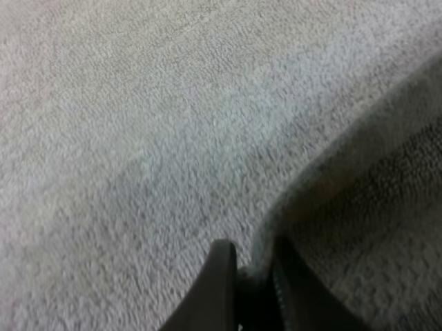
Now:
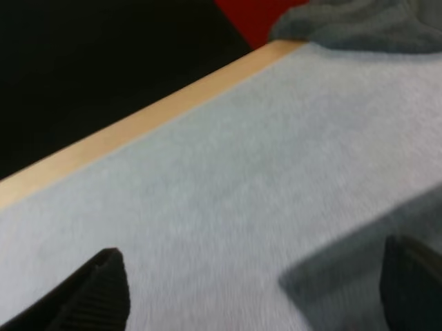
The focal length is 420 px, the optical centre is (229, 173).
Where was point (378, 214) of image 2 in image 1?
out of view
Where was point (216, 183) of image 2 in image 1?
out of view
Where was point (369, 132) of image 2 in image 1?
out of view
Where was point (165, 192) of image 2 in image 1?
out of view
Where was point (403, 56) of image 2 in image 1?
out of view
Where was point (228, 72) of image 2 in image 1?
out of view
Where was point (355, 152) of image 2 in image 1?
out of view
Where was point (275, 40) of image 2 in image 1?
out of view
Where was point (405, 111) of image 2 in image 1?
out of view
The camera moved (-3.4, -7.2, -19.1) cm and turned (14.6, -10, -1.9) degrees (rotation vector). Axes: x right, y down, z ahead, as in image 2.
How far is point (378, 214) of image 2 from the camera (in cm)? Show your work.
Match in image 1: out of view, so can't triangulate
Depth ≈ 37.4 cm
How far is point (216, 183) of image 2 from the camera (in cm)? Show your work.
Match in image 1: out of view, so can't triangulate
Depth ≈ 42.0 cm
